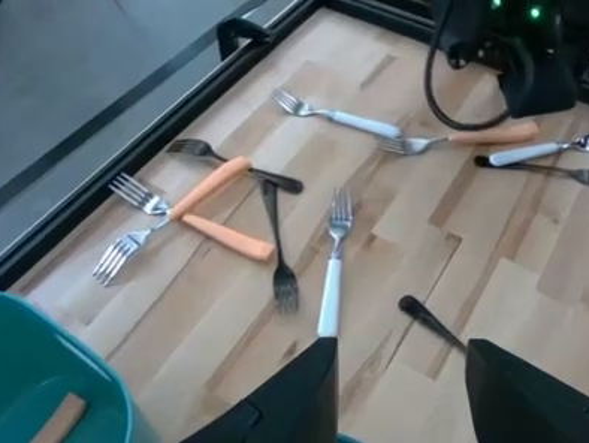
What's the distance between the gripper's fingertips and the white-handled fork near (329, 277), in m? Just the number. 0.375
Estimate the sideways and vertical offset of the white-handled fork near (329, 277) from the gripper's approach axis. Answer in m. left: 0.042 and down: 0.112
